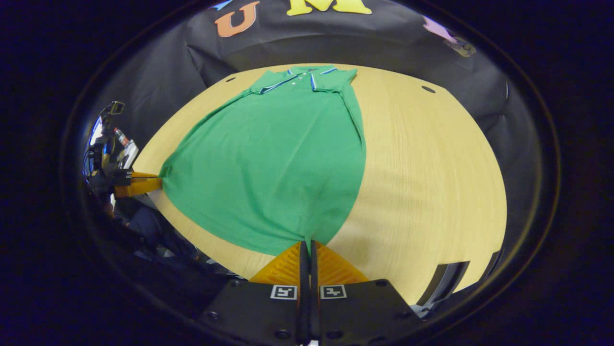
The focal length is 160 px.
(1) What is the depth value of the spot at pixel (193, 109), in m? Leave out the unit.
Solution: 0.409
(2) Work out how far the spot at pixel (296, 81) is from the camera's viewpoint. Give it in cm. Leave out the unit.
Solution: 35.8
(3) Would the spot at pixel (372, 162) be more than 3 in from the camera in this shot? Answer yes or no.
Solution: Yes
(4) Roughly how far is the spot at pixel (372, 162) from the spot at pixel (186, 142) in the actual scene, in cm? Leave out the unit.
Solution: 39.9
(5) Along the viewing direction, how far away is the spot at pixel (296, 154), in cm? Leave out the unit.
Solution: 20.9
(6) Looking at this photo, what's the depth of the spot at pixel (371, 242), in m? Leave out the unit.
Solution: 0.135
